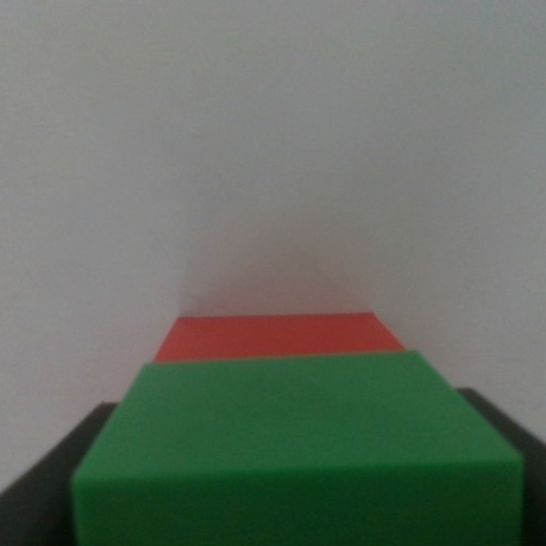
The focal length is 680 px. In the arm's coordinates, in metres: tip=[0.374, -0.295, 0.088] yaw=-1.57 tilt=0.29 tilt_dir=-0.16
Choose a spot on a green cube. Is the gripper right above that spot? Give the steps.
Green cube: at (308, 449)
Going straight down, the gripper lands at: (302, 441)
Gap right in the image: about -0.001 m
Gap up in the image: about 0.009 m
Image right, in the arm's axes = (cos(yaw), sin(yaw)) = (cos(-1.57), sin(-1.57)) = (0.001, -1.000)
Image up, in the arm's axes = (-sin(yaw), cos(yaw)) = (1.000, 0.001)
Move = gap right * image right + gap up * image up = -0.001 * (0.001, -1.000) + 0.009 * (1.000, 0.001) = (0.009, 0.001) m
Goal = tip + move = (0.374, -0.295) + (0.009, 0.001) = (0.383, -0.294) m
Length of the move = sqrt(0.009^2 + 0.001^2) = 0.009 m
Lined up (within 0.02 m)? 0.009 < 0.02, so yes
